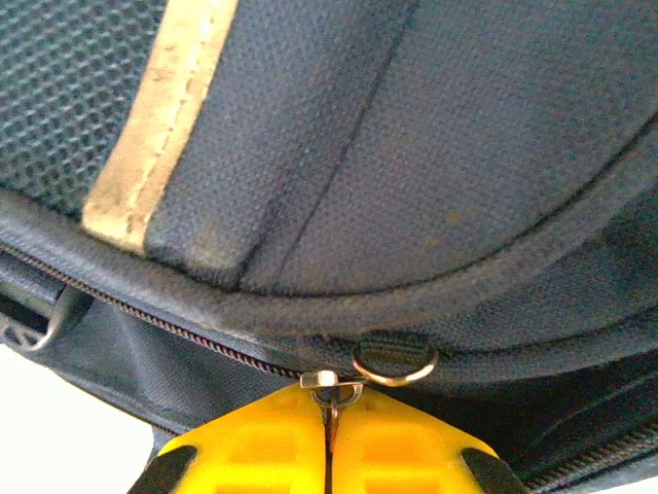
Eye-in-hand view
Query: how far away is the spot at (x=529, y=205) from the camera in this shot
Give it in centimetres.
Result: roughly 7.5cm
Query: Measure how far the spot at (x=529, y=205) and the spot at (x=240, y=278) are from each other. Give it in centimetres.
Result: roughly 5.8cm
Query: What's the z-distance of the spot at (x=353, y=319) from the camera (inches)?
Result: roughly 3.2in
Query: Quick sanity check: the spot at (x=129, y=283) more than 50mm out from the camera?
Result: yes
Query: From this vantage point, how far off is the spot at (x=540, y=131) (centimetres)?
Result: roughly 7.4cm
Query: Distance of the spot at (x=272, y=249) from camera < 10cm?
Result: yes
